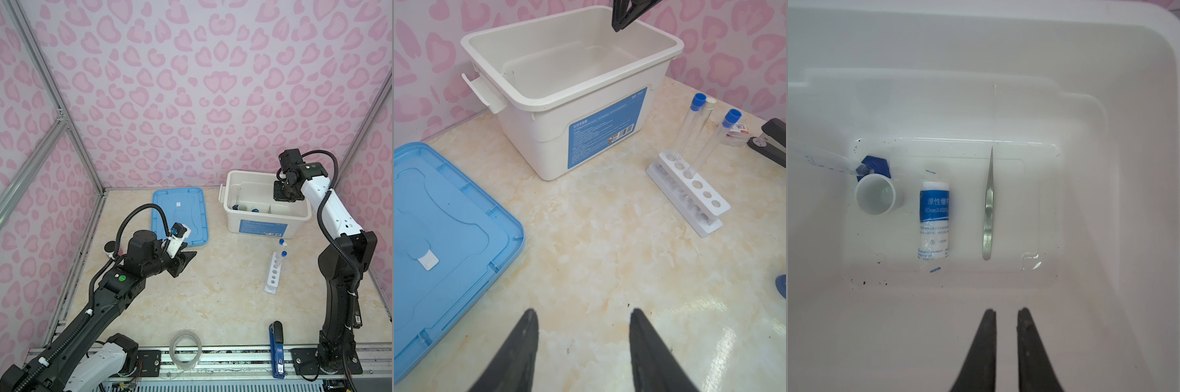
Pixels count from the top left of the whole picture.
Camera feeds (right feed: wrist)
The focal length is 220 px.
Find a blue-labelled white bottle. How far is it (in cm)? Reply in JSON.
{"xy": [933, 221], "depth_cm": 24.9}
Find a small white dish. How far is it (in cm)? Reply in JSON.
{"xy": [877, 196], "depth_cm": 25.9}
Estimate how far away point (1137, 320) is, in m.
0.15
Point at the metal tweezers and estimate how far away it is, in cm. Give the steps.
Position in the image: (988, 206)
Edge pixels: (986, 259), (992, 148)
Apparent size = sqrt((992 - 986)^2 + (259 - 148)^2) = 111 px
Physical size ≈ 13.4 cm
Distance = focal length * physical size / apparent size = 220 * 13.4 / 111 = 26.6 cm
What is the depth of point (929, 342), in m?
0.20
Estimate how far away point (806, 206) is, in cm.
22.1
